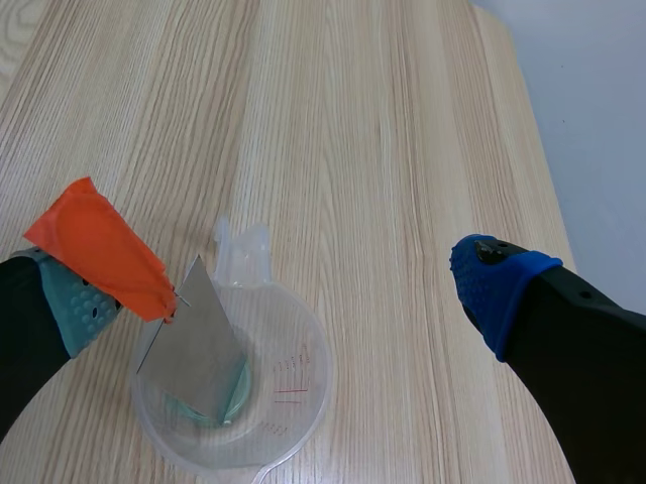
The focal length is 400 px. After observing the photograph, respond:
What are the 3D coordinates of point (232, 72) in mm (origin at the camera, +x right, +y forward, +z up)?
(-90, 365, 156)

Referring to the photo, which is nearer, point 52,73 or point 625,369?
point 625,369

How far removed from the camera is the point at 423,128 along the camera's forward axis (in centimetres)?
43.8

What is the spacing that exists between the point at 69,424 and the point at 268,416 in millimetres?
116

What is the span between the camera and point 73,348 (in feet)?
0.30

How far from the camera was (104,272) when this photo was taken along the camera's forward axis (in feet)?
0.29

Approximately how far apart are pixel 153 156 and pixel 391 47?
0.32m

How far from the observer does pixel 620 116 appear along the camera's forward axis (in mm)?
595

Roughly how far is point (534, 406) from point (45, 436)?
0.37 meters

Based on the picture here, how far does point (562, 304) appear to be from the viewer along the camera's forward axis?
0.250ft

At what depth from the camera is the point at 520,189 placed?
1.521 ft

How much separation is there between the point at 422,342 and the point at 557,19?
20.97 inches

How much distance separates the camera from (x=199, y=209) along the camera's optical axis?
302mm

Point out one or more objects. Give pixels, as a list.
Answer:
- clear beaker (237, 403)
- grey metal sheet (197, 348)

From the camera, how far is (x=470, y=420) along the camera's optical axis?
0.32 m

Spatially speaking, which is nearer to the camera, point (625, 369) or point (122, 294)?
point (625, 369)

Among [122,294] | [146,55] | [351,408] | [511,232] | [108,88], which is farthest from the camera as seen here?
[511,232]

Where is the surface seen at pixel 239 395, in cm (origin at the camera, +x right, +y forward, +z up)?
(-5.9, 25.9, -10.3)
